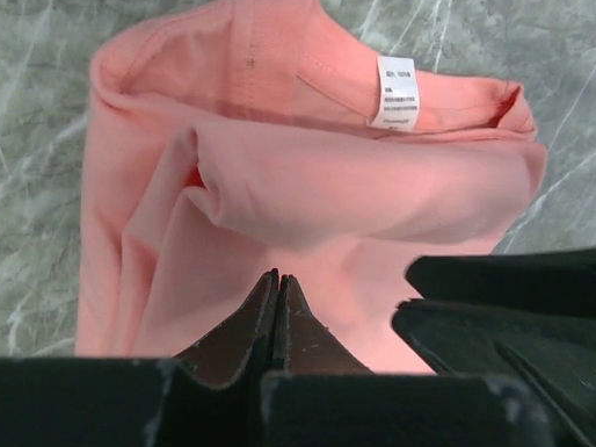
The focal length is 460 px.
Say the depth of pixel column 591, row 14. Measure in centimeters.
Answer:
Approx. 28.1 cm
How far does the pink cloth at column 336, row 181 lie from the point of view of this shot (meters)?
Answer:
Approx. 0.149 m
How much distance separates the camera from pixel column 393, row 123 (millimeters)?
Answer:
Approx. 215 mm
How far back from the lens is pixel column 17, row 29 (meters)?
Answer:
Approx. 0.133 m
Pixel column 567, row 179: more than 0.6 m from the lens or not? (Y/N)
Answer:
N
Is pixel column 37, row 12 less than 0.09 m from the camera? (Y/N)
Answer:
N
